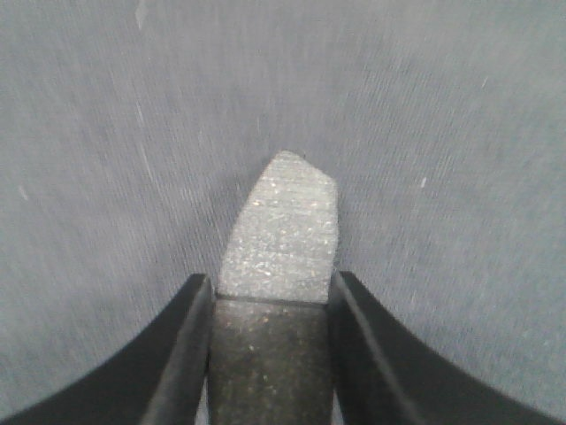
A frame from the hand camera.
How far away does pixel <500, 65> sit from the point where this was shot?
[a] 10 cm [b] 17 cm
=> [b]
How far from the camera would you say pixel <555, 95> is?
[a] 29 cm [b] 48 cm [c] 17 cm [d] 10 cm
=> [c]
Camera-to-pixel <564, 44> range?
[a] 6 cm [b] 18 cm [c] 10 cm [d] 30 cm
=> [b]
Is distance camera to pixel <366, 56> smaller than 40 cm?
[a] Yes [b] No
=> [a]
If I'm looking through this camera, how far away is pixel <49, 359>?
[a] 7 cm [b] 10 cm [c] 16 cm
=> [c]
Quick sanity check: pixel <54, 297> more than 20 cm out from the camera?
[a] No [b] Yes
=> [a]
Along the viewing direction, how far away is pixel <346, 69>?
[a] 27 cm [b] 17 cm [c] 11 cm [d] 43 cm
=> [b]
